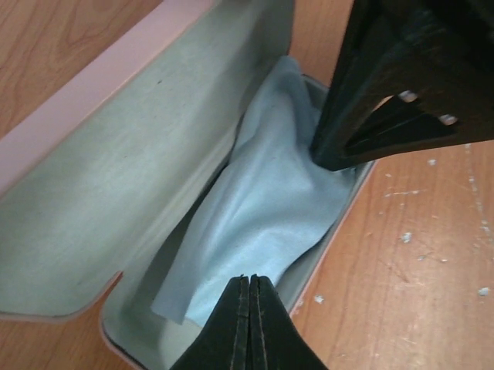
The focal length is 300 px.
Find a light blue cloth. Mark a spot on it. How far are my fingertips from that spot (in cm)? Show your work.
Where the fingertips would meet: at (248, 296), depth ≈ 9.5 cm
Light blue cloth: at (272, 204), depth ≈ 14.3 cm
Ahead = object depth - fingertip depth = 14.3 - 9.5 = 4.8 cm
Right of the fingertips ≈ 1.2 cm
Down from the fingertips ≈ -2.6 cm
Straight-line distance = √(ahead² + right² + down²) = √(4.8² + 1.2² + (-2.6)²) = 5.6 cm
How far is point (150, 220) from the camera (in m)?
0.140
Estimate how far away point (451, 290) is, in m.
0.153
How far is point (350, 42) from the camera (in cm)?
11.8
